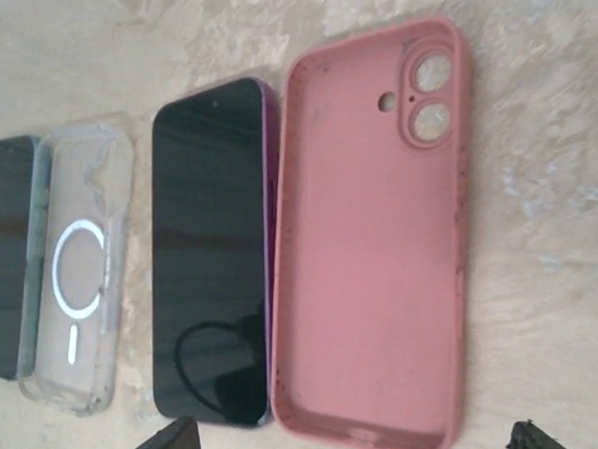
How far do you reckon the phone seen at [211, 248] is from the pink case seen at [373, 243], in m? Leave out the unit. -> 0.076
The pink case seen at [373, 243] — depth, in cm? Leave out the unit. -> 18.6
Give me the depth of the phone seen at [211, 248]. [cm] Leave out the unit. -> 21.8
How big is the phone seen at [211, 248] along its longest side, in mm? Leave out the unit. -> 147
